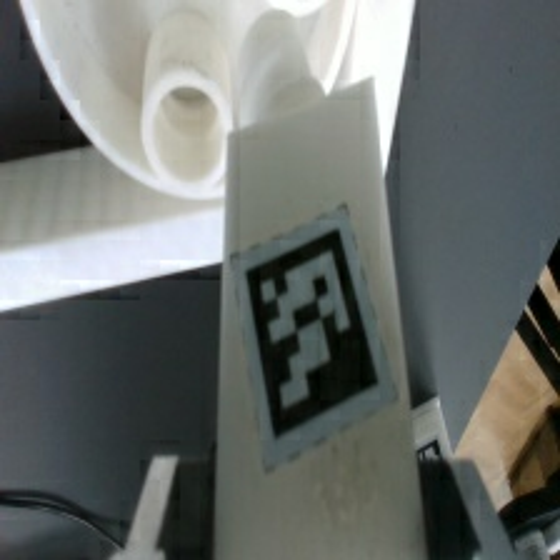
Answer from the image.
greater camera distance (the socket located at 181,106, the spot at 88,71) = the socket located at 181,106
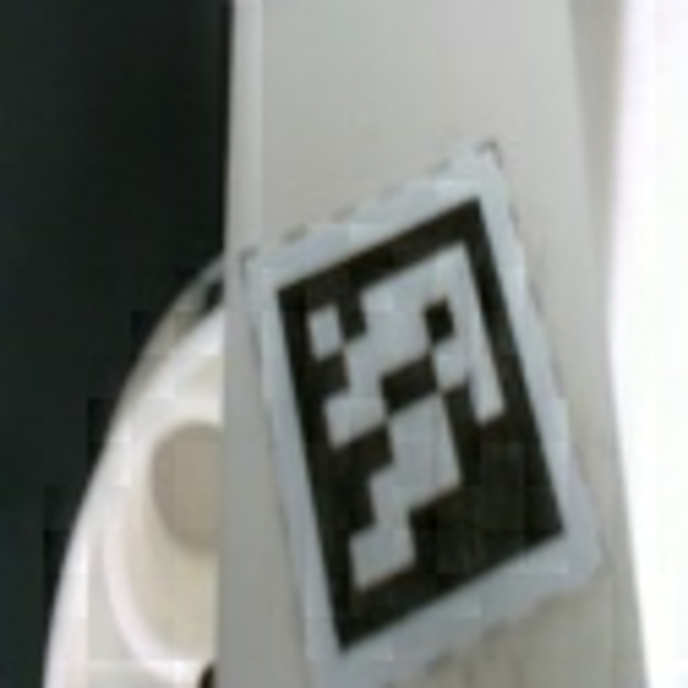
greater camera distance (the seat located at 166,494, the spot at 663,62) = the seat located at 166,494
